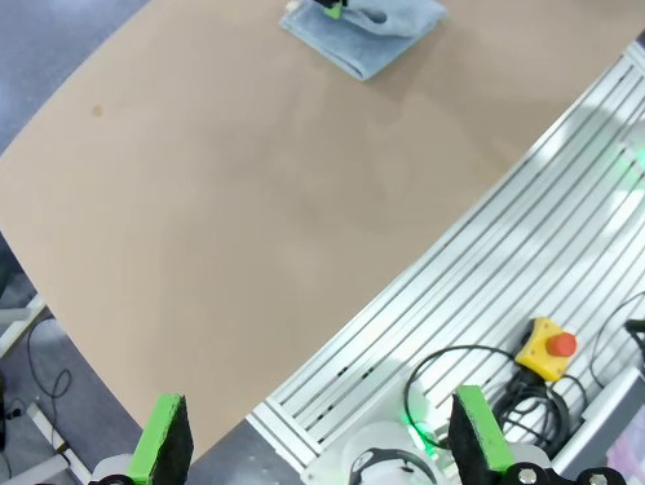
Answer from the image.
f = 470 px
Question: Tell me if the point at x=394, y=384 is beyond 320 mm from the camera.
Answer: Yes.

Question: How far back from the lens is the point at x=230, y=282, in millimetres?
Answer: In this image, the depth of the point at x=230, y=282 is roughly 618 mm.

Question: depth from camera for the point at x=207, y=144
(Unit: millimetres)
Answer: The estimated depth of the point at x=207, y=144 from the camera is 643 mm.

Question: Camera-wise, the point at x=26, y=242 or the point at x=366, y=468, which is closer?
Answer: From the camera's viewpoint, the closer of the point at x=26, y=242 and the point at x=366, y=468 is the point at x=366, y=468.

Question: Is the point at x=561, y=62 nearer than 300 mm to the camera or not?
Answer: No.

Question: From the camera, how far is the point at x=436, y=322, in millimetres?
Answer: The distance from the camera to the point at x=436, y=322 is 728 mm.

